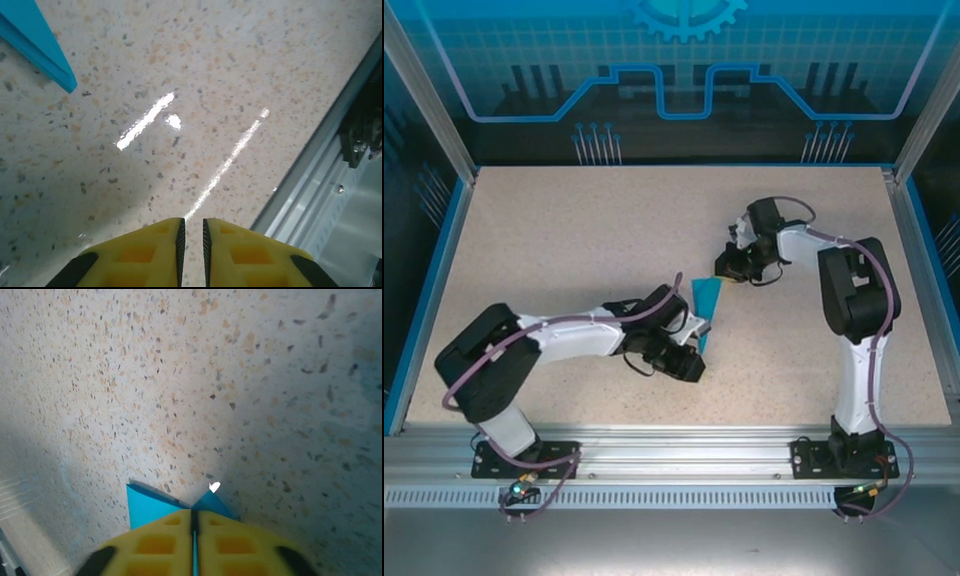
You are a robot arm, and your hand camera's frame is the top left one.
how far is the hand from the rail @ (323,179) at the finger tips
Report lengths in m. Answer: Right now, the rail @ (323,179) is 0.198 meters from the gripper tips.
